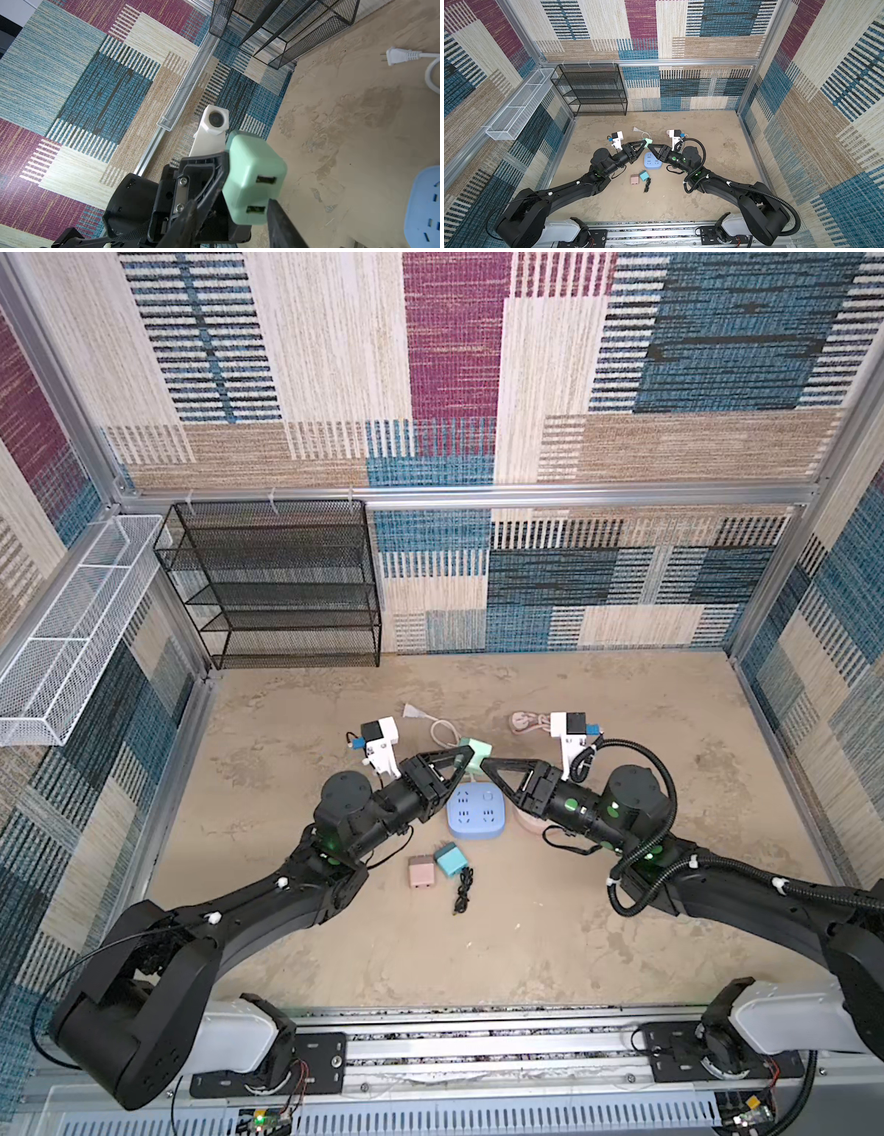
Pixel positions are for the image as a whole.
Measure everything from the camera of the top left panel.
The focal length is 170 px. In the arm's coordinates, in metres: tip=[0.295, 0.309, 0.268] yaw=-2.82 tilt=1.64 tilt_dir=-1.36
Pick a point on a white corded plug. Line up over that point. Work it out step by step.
White corded plug: at (399, 56)
Spot straight below the gripper: (236, 212)
Offset right in the picture ≈ 0.209 m
Offset up in the picture ≈ 0.235 m
Picture right, in the arm's axes = (cos(yaw), sin(yaw)) = (cos(-2.82), sin(-2.82)) = (-0.949, -0.316)
Picture up, in the arm's axes = (-sin(yaw), cos(yaw)) = (0.316, -0.949)
Move = offset right × picture right + offset up × picture up = 0.209 × (-0.949, -0.316) + 0.235 × (0.316, -0.949) = (-0.124, -0.289) m
Target = tip + move = (0.295, 0.309) + (-0.124, -0.289) = (0.171, 0.020) m
Length of the move = √((-0.124)² + (-0.289)²) = 0.314 m
Lined up already (within 0.02 m)? 0.314 ≥ 0.02, so no
